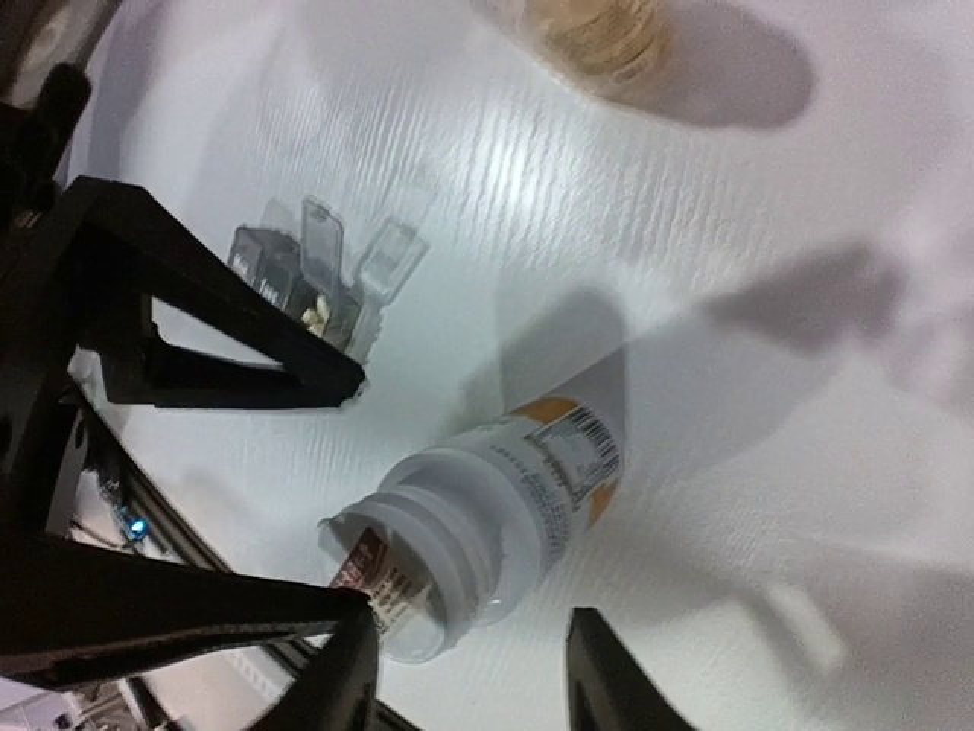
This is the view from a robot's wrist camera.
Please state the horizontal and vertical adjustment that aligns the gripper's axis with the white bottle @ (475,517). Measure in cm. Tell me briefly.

Needs 0.0 cm left and 0.7 cm up to point at the white bottle @ (475,517).

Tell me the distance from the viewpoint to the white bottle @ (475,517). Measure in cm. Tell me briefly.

The white bottle @ (475,517) sits about 11.5 cm away.

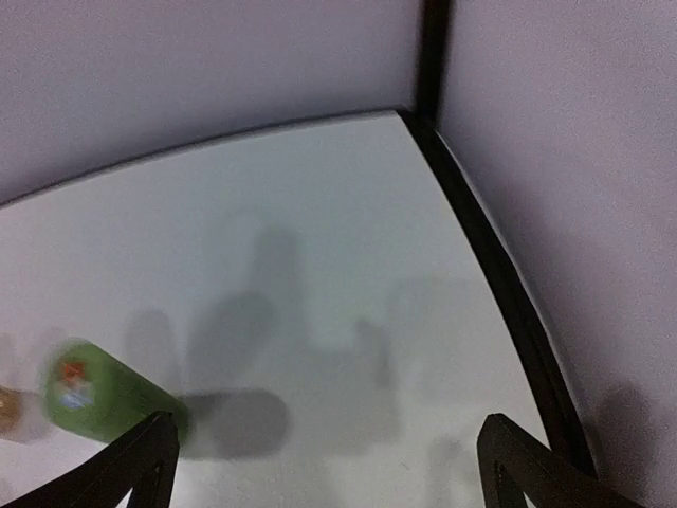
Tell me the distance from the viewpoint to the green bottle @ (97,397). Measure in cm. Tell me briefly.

The green bottle @ (97,397) sits about 14.1 cm away.

